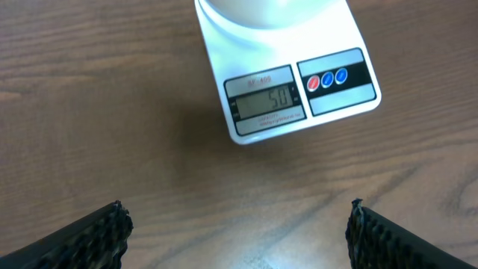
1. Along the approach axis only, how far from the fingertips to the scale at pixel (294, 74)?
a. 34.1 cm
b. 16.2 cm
b
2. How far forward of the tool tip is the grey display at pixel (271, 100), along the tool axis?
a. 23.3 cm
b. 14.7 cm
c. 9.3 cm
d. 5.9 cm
b
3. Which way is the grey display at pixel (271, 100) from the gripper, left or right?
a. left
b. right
b
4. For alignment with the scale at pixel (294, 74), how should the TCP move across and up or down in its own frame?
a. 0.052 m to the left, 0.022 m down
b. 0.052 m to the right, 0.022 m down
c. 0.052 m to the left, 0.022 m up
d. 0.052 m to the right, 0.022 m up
d
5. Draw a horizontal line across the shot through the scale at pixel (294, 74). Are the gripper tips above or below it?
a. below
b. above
a
